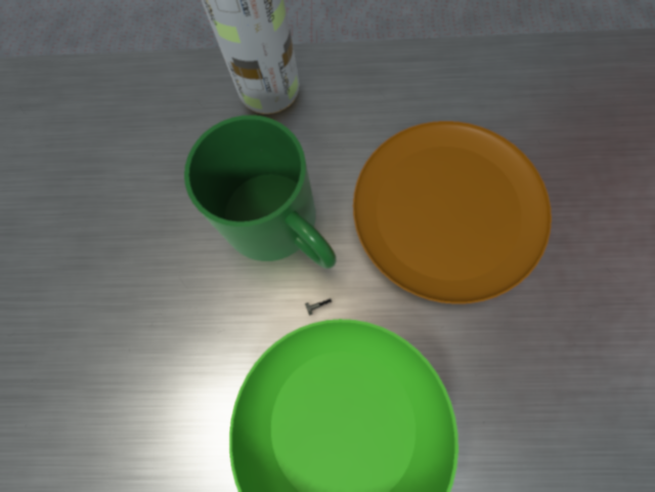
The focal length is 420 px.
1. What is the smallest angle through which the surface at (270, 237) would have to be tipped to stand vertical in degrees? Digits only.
0
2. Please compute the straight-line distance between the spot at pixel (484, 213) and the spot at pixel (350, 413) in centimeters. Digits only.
17.8
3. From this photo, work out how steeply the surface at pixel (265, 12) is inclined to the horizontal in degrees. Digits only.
90
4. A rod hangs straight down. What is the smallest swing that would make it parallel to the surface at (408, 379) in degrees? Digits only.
42
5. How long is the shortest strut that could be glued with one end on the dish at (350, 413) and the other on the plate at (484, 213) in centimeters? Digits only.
4.0
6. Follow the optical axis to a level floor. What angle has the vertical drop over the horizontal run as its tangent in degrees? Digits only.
73
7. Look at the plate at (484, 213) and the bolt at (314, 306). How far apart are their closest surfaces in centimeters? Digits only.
4.0
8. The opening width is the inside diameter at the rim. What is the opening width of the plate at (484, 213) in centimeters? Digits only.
14.5
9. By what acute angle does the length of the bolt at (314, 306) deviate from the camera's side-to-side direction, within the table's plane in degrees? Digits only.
21
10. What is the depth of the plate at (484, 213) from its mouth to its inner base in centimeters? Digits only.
0.8
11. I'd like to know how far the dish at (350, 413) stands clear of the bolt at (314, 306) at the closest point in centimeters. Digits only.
2.0
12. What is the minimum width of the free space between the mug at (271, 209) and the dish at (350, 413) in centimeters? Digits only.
3.4
